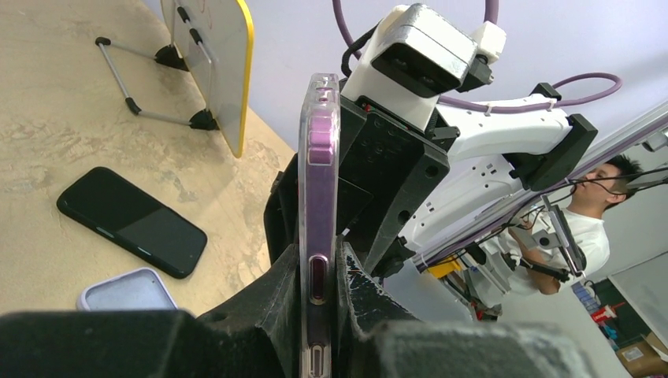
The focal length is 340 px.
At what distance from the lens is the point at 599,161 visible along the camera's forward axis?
28.67 inches

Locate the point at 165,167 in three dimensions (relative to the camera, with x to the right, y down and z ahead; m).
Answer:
(-0.241, -0.035, 0.469)

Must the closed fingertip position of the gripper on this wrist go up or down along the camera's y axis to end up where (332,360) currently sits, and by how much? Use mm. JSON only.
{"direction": "down", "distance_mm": 31}

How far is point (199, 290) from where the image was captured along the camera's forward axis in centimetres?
39.6

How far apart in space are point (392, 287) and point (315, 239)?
27.06 inches

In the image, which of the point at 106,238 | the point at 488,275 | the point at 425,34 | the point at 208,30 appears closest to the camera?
the point at 425,34

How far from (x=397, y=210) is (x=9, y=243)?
32.7cm

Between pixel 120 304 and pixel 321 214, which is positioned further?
pixel 120 304

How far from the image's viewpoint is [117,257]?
34.7 centimetres

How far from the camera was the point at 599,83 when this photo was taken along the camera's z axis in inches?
26.44

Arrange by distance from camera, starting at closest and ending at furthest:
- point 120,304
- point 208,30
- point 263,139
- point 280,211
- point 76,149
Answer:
point 280,211 < point 120,304 < point 76,149 < point 208,30 < point 263,139

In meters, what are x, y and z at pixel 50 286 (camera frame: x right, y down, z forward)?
(-0.249, 0.081, 0.289)

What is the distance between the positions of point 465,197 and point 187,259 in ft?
1.268

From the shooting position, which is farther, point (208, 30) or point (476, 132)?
point (208, 30)

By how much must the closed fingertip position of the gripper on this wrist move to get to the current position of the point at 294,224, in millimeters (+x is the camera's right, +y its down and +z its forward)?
(-20, -5, 64)

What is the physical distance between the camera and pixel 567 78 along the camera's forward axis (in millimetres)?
677

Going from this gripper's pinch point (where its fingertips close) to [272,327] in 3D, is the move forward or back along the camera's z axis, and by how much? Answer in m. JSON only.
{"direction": "back", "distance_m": 0.084}

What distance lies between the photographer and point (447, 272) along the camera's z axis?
96.4 cm

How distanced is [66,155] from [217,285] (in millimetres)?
221

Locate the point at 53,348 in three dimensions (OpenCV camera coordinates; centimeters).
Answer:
(-2.6, 1.4, 3.1)

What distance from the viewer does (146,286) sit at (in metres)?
0.348

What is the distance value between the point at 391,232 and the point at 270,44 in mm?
641

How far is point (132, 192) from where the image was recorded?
0.391 metres

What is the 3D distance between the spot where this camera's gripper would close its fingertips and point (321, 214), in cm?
5.4

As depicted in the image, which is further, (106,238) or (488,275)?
(488,275)

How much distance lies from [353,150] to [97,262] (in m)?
0.287

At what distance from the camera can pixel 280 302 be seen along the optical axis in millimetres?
82
